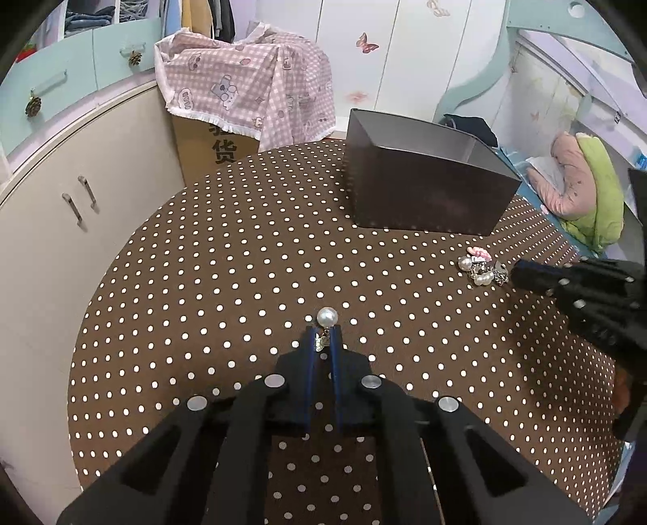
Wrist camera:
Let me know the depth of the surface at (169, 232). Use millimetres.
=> 169
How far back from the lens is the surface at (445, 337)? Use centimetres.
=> 13.8
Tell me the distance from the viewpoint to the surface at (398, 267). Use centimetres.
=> 17.0
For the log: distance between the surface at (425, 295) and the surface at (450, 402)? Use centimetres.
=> 10.0
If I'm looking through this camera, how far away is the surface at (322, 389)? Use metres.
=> 0.115
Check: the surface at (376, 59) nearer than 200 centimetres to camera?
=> yes
